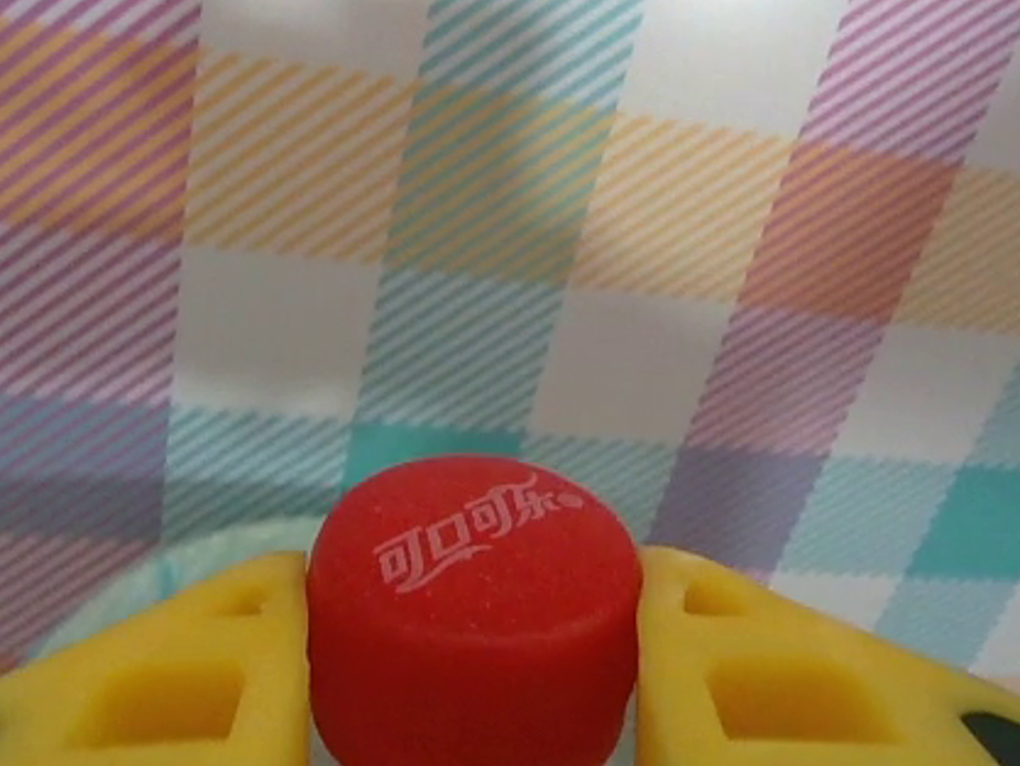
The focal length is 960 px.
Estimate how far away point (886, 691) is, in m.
0.067
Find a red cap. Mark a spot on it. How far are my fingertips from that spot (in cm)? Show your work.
Where the fingertips would meet: pixel (473, 614), depth: about 9.3 cm
Red cap: pixel (470, 578), depth: about 8.1 cm
Ahead = object depth - fingertip depth = 8.1 - 9.3 = -1.2 cm
Right of the fingertips: about 0.0 cm
Down from the fingertips: about -0.8 cm
Distance = sqrt(ahead^2 + right^2 + down^2) = sqrt((-1.2)^2 + 0.0^2 + (-0.8)^2) = 1.4 cm
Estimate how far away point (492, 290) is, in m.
0.448
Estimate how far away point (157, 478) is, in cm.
47.2
